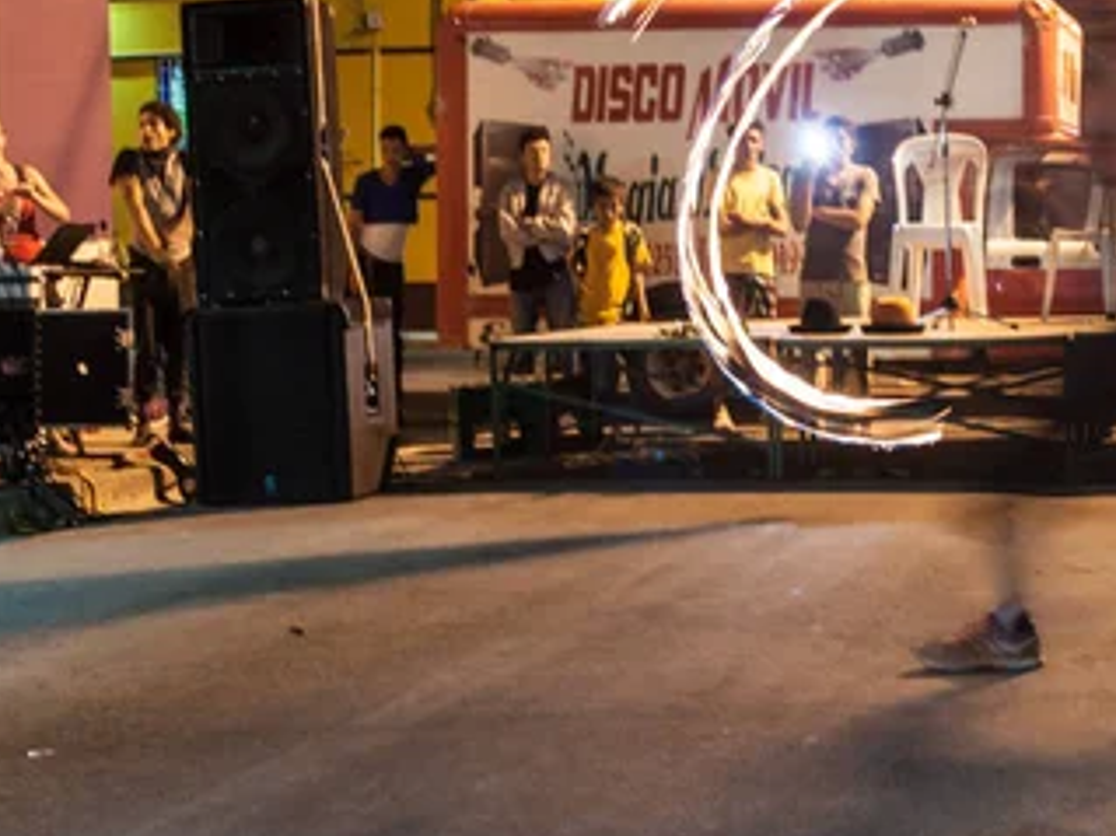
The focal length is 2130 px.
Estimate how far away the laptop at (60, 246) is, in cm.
1149.2
